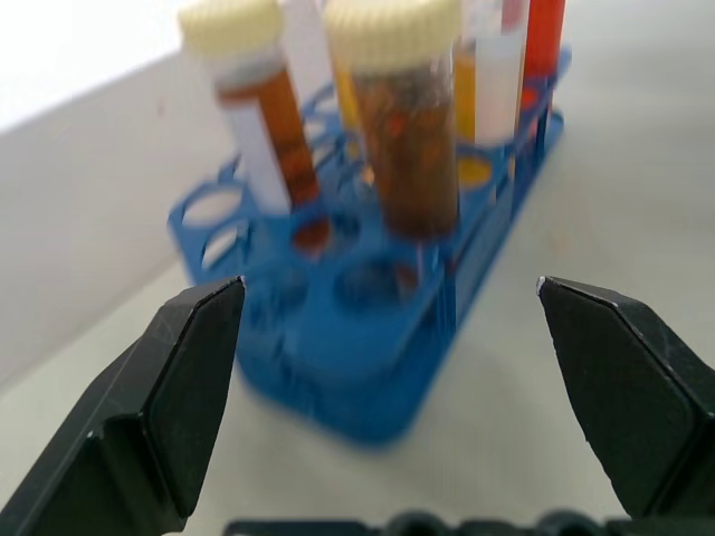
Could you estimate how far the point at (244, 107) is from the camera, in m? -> It's about 0.163 meters away.
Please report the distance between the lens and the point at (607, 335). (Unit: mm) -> About 78 millimeters from the camera.
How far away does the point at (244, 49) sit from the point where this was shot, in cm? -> It's about 15.1 centimeters away.
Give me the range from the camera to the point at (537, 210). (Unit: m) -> The depth is 0.231 meters.
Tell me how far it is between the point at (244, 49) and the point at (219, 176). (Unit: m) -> About 0.073 meters apart.
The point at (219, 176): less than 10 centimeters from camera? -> No.
